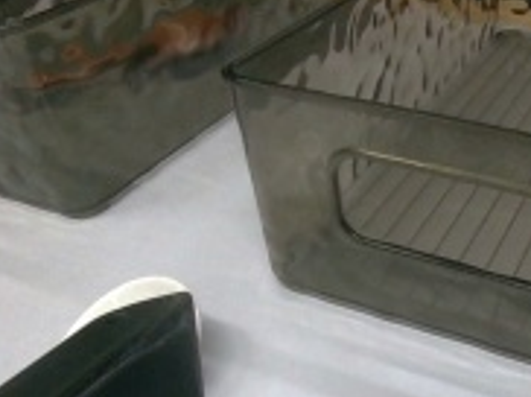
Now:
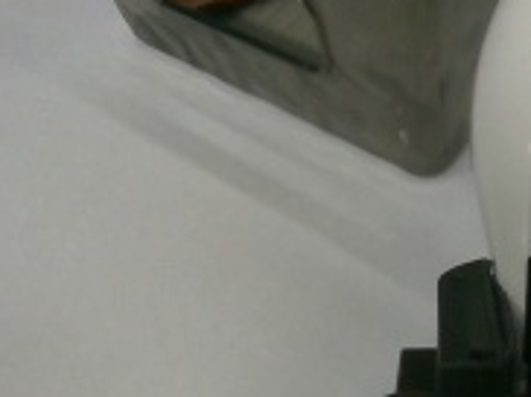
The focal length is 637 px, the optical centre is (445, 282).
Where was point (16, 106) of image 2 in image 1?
out of view
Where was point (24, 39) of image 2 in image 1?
out of view
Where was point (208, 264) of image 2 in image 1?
out of view
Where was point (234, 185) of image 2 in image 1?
out of view
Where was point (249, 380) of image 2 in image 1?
out of view
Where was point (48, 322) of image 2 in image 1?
out of view
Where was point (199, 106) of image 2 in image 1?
out of view
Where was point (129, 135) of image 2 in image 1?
out of view
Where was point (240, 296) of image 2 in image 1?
out of view
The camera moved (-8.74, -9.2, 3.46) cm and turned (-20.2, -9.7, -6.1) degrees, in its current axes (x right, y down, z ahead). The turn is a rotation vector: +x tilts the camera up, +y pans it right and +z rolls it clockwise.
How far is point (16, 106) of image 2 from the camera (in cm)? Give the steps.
Match in image 1: out of view, so can't triangulate
Depth ≈ 24.0 cm
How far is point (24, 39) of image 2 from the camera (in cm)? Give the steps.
Match in image 1: out of view, so can't triangulate
Depth ≈ 25.8 cm
